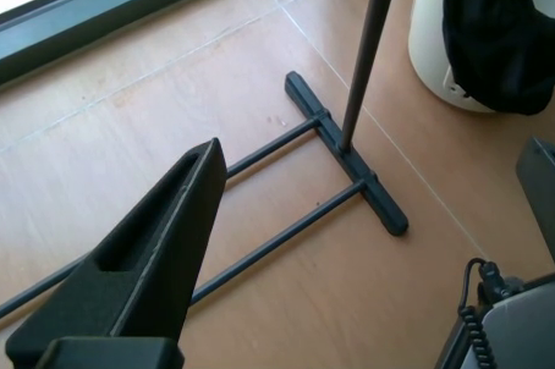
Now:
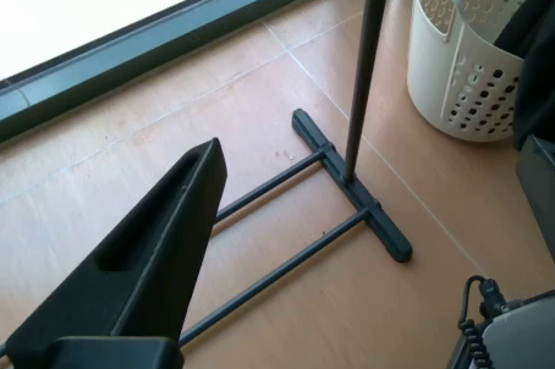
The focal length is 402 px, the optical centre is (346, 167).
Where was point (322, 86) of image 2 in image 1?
[317, 46]
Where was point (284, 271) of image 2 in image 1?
[276, 244]
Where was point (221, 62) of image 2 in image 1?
[208, 17]
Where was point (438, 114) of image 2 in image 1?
[440, 81]
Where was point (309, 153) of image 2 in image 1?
[303, 120]
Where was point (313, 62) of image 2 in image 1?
[308, 20]
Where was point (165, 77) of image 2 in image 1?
[147, 32]
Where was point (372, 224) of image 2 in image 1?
[367, 196]
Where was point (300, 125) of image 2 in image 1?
[293, 89]
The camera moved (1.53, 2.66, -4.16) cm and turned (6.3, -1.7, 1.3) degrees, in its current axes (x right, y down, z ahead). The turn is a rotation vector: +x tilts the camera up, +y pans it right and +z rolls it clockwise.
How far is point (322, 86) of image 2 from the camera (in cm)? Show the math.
In image 1: (317, 46)
Lens distortion: small
Without the rotation = (317, 46) rotated by (-6.3, 1.7, -1.3) degrees = (327, 94)
Disparity in y = 94 - 86 = 8 px, too small to triangulate
Depth by eye ~ 101.9 cm
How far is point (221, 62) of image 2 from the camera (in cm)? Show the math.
In image 1: (208, 17)
Lens distortion: small
Without the rotation = (208, 17) rotated by (-6.3, 1.7, -1.3) degrees = (223, 70)
Disparity in y = 70 - 62 = 8 px, too small to triangulate
Depth by eye ~ 104.7 cm
